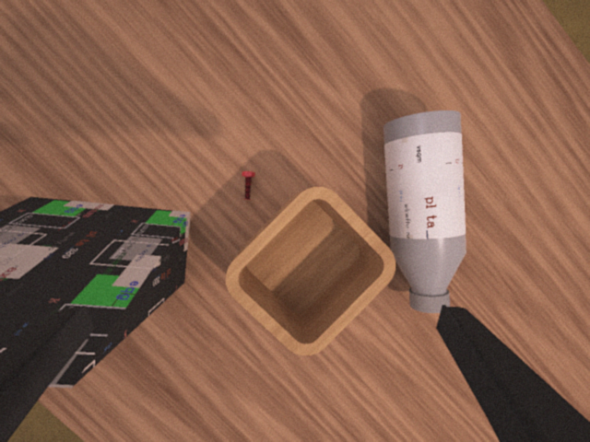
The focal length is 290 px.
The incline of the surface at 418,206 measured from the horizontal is 36 degrees.
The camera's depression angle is 84 degrees.
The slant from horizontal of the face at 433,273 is 31 degrees.
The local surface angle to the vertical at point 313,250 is 90 degrees.
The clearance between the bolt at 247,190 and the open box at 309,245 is 1 in.
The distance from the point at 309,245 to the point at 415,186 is 4 in.
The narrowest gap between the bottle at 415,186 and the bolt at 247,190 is 4 in.
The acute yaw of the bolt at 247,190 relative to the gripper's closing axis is 87 degrees.
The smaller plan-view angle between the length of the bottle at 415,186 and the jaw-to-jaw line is 86 degrees.
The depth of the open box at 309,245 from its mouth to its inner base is 2 in.
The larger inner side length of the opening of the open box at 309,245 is 3 in.
